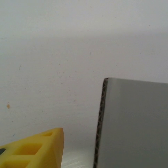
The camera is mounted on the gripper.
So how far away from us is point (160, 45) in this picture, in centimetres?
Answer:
Approximately 20.3 centimetres
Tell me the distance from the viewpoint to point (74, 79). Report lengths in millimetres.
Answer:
Approximately 142 millimetres
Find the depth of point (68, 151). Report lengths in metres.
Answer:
Approximately 0.122 metres
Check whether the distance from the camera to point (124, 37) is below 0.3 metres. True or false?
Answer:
True
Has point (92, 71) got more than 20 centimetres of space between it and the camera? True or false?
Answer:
False
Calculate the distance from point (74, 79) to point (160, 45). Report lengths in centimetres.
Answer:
Approximately 14.9 centimetres
